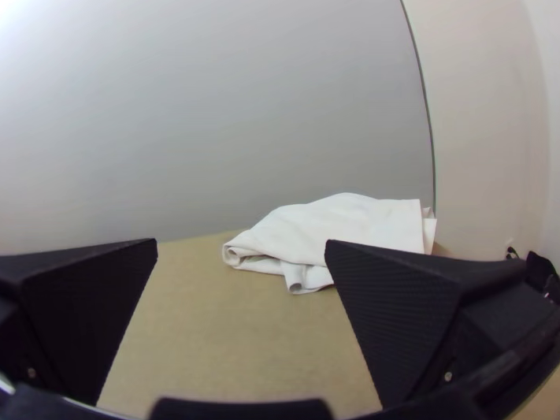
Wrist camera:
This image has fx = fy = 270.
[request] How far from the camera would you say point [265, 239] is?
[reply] 39.9 cm
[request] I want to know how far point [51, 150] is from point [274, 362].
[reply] 78.9 cm
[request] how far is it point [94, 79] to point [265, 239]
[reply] 61.0 cm
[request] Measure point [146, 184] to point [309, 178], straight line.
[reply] 41.8 cm
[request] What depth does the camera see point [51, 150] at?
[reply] 55.9 cm
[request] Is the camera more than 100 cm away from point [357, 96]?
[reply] No
